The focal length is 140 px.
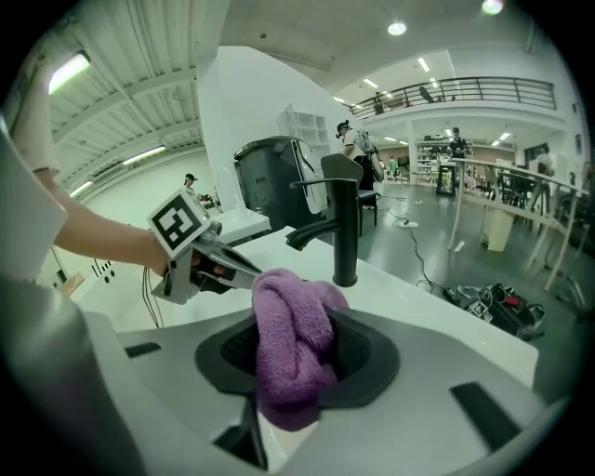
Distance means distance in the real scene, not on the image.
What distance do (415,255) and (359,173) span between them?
0.795 m

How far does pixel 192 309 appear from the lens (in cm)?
24.5

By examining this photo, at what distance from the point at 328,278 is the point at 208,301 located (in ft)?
0.878

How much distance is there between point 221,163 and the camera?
1.230 m

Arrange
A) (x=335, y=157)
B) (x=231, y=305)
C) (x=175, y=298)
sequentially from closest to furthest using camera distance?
(x=175, y=298)
(x=231, y=305)
(x=335, y=157)

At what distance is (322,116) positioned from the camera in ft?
7.570

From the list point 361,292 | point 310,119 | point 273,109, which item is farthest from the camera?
point 310,119

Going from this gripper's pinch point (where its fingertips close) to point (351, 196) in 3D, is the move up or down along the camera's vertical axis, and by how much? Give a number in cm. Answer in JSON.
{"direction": "up", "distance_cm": 10.3}

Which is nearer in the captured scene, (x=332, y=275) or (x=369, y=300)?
(x=369, y=300)

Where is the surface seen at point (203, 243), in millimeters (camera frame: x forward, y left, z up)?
(164, 123, -11)

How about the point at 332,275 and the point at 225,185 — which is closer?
the point at 332,275

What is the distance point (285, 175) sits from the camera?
1.136 metres

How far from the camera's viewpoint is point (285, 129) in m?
2.023

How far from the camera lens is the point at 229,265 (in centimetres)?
17.9

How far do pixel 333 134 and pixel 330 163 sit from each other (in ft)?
7.012

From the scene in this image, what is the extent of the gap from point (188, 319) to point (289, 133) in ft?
8.465

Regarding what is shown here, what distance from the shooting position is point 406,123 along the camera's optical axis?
3094 millimetres

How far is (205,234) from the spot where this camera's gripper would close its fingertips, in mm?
149

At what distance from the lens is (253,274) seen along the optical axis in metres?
0.198

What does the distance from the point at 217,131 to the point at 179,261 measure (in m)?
1.599

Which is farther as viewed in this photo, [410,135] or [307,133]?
[410,135]

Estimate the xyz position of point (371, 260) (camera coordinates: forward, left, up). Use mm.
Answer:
(980, -562, -198)

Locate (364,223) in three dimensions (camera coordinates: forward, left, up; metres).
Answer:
(1.587, -0.815, 0.134)

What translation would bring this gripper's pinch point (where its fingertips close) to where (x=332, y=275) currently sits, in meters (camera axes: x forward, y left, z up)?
(0.158, -0.076, -0.027)

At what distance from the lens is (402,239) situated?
113.3cm

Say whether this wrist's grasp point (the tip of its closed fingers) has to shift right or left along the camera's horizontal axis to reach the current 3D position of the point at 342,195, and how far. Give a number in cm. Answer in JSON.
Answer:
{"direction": "right", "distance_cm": 6.7}

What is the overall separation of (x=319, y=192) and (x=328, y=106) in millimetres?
2592
